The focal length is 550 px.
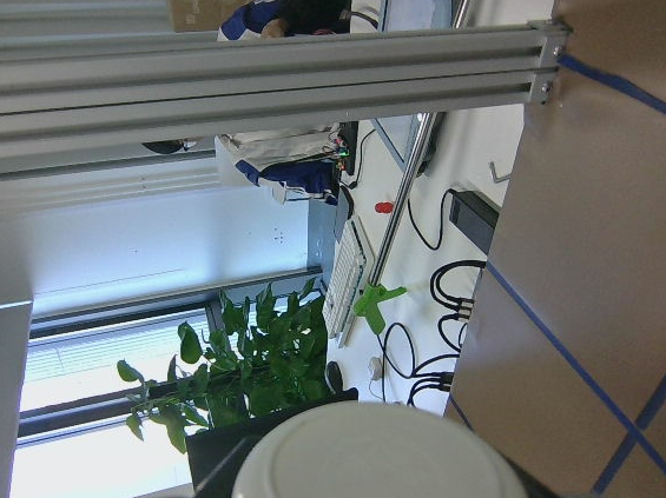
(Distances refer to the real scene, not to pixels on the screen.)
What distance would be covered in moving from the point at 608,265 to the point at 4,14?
3.234 meters

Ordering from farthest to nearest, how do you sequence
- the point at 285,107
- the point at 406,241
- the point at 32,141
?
the point at 406,241, the point at 285,107, the point at 32,141

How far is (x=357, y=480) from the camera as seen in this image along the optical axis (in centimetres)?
11.6

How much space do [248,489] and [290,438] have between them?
17mm

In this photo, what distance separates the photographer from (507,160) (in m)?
0.699

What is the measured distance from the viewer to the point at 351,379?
1.505 m

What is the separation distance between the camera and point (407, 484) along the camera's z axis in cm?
11.5

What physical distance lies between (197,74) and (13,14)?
120.17 inches

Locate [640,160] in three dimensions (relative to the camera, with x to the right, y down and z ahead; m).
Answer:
(0.235, -0.068, 0.425)

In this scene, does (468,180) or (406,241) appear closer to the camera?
(468,180)

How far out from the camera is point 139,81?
377mm

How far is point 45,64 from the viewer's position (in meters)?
0.352

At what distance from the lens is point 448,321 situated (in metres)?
0.857

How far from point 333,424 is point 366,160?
1.038m

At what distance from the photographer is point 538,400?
59.6 cm

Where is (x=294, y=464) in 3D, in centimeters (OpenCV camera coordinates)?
(-0.9, 4.7, 12.0)

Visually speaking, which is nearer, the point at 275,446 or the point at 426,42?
the point at 275,446

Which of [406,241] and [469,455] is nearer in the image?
[469,455]

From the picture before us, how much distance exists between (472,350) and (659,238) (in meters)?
0.328

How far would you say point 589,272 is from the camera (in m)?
0.494

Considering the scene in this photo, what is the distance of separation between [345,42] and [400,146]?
20.50 inches

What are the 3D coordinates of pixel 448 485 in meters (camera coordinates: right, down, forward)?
(0.024, 0.050, 0.115)

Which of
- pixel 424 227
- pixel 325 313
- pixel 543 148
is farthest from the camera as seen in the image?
pixel 325 313
